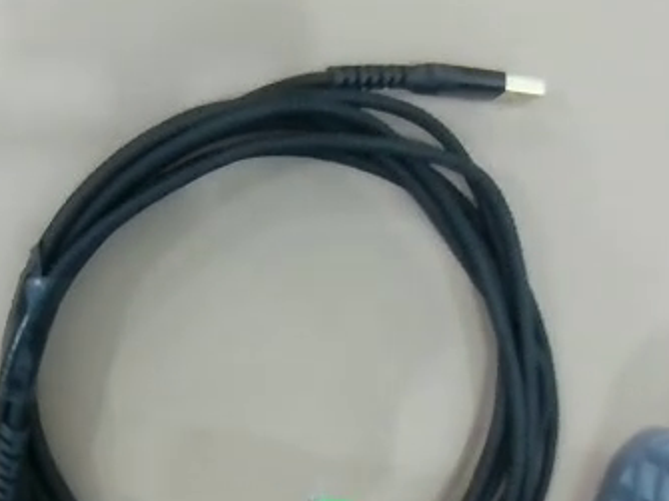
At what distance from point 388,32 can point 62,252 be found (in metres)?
0.103

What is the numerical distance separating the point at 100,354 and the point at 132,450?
2.8 centimetres

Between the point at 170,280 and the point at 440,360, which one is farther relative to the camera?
the point at 440,360

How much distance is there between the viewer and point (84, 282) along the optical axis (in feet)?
0.586

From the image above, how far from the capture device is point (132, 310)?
0.182m

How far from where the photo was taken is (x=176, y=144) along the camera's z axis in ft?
0.560

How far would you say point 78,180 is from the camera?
0.577 ft

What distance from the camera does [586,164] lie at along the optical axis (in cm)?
21.0

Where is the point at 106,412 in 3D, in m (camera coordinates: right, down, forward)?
(-0.060, 0.043, 0.182)

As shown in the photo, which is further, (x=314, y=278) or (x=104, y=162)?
(x=314, y=278)

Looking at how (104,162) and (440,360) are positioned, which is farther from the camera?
(440,360)

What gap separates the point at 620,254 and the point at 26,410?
176 millimetres

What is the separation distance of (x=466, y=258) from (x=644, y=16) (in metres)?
0.101

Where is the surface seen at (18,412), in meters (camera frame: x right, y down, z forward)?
(-0.076, 0.039, 0.163)

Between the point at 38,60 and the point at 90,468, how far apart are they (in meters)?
0.110

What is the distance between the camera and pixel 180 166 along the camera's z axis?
0.175 meters

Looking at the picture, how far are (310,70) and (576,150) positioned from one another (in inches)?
3.24

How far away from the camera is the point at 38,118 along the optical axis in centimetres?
17.2

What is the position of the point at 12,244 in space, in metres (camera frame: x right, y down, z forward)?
(-0.082, -0.003, 0.173)

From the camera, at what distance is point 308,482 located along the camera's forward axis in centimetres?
19.7

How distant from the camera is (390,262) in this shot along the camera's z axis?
0.198 meters
